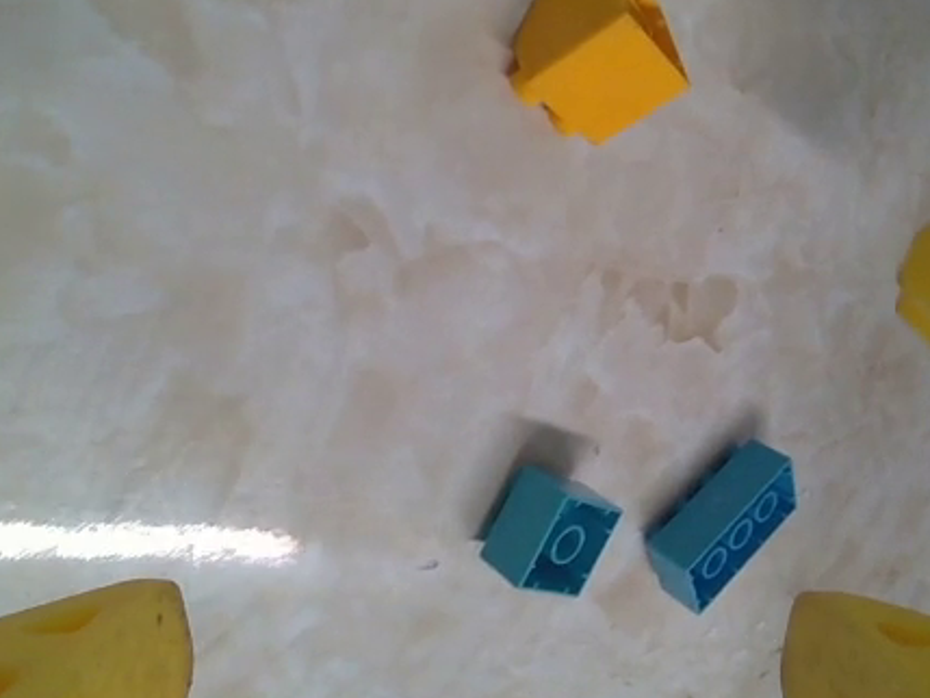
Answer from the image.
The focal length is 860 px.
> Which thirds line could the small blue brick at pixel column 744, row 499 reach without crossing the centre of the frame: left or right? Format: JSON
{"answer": "right"}
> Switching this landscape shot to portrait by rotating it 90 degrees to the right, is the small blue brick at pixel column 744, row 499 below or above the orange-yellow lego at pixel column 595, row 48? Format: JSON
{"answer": "below"}
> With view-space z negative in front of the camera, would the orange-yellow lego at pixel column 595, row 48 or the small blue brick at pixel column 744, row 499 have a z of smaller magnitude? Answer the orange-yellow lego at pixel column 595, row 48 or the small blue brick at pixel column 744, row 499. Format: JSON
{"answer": "the orange-yellow lego"}
